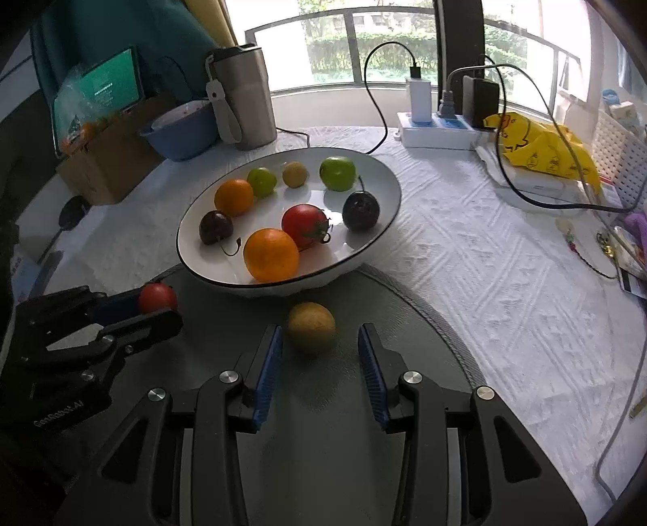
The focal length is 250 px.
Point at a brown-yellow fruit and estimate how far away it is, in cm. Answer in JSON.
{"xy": [311, 327], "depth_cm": 11.7}
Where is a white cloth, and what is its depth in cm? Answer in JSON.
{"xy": [485, 262], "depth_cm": 14.9}
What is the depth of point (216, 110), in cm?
27.3
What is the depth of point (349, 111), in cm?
150.1
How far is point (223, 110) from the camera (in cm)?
27.3
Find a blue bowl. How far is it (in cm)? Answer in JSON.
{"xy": [182, 129], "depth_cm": 30.2}
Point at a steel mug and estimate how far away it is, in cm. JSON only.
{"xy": [242, 101], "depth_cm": 27.3}
